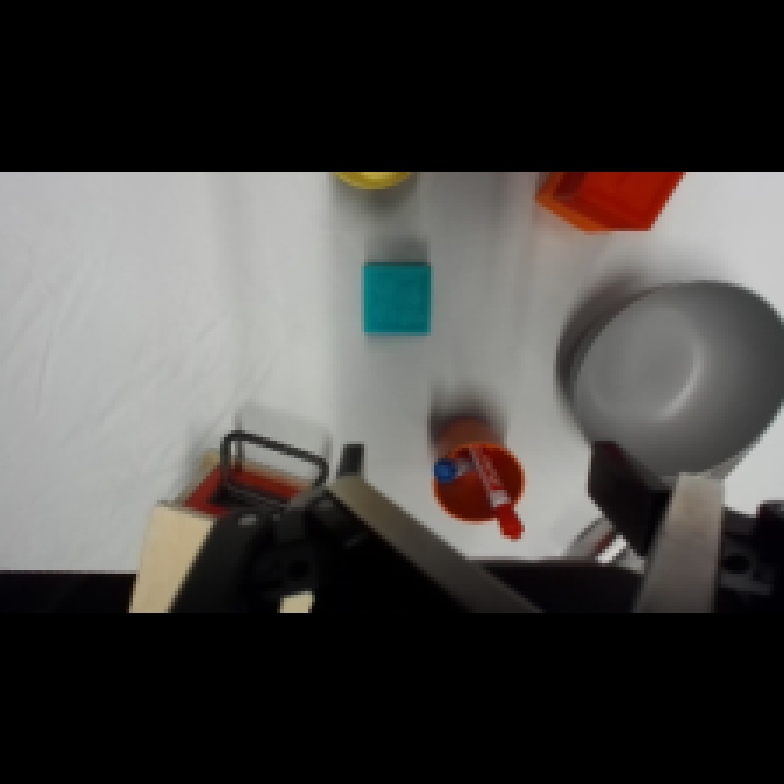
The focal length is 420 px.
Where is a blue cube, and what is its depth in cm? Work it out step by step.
Position in the image: (397, 295)
Edge pixels: (397, 264), (397, 334)
Apparent size = 334 - 264 = 70 px
Real size ≈ 5.6 cm
Distance = focal length × real size / apparent size = 420 × 5.6 / 70 = 33.6 cm
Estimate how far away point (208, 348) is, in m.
0.41
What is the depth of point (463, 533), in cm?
47.2
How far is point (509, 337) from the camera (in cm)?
40.3
